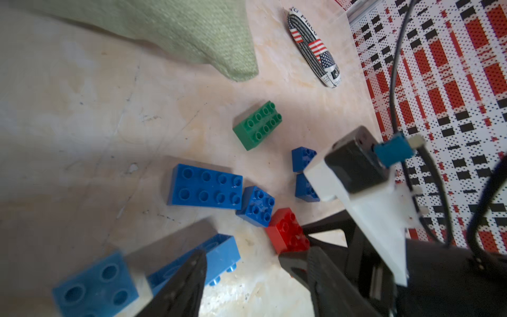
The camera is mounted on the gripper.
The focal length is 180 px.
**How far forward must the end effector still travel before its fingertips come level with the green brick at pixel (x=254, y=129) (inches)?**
5.5

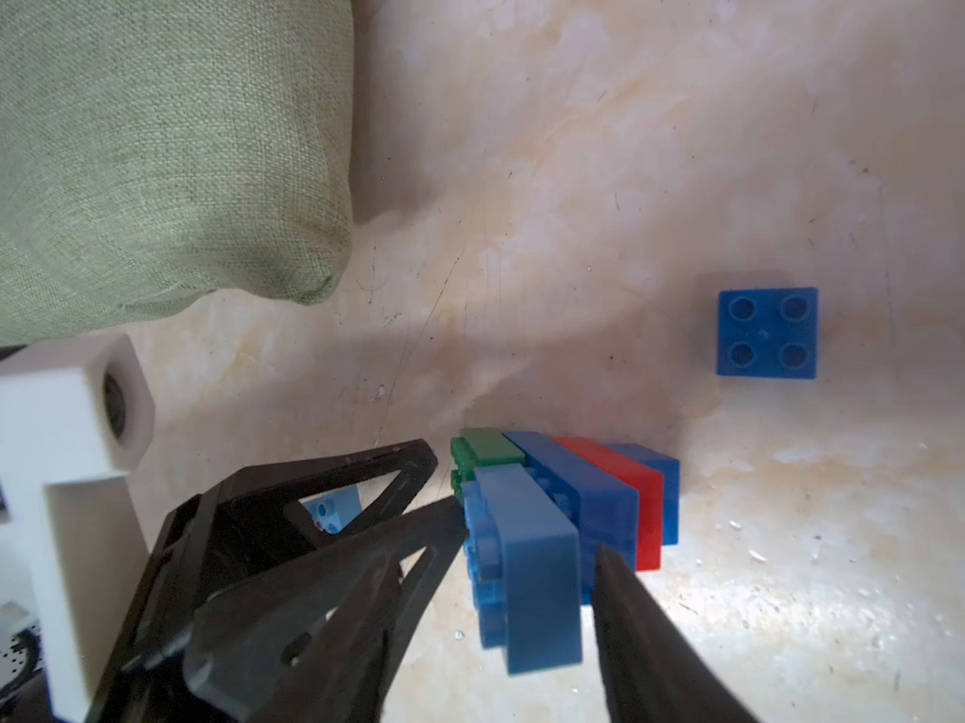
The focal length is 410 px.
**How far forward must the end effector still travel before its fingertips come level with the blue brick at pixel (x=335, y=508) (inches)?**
4.9

